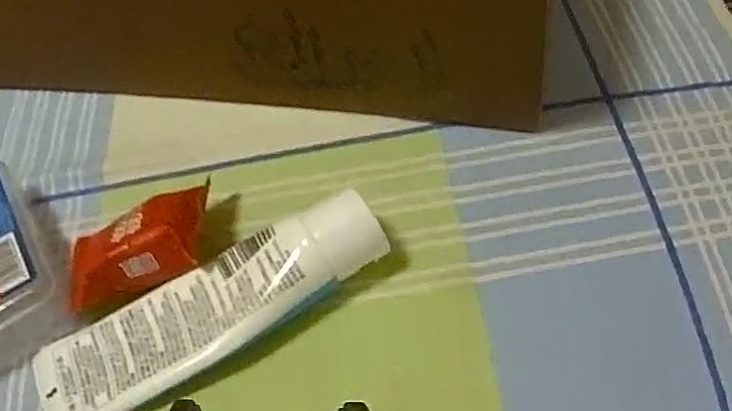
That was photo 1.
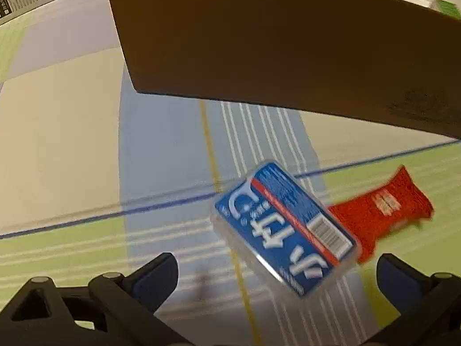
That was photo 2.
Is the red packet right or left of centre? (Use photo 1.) Left
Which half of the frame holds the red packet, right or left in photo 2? Right
